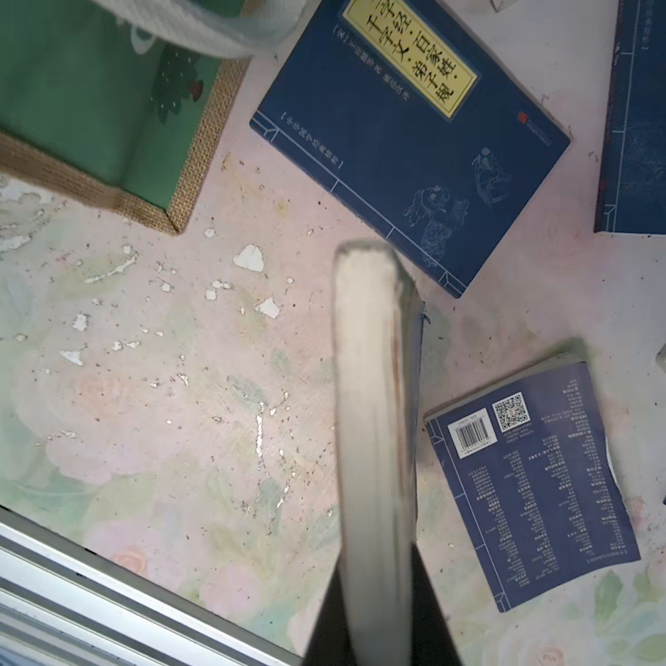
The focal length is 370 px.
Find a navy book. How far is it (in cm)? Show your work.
Pixel: (392, 109)
Opposite edges: (304, 31), (520, 212)
Apparent size = sqrt((520 - 304)^2 + (212 - 31)^2) = 282 px
Real size ≈ 18.9 cm
Depth = focal length * real size / apparent size = 370 * 18.9 / 282 = 24.8 cm
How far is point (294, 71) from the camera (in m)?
0.252
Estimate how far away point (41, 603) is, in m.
0.303
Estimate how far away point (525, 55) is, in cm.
27.2
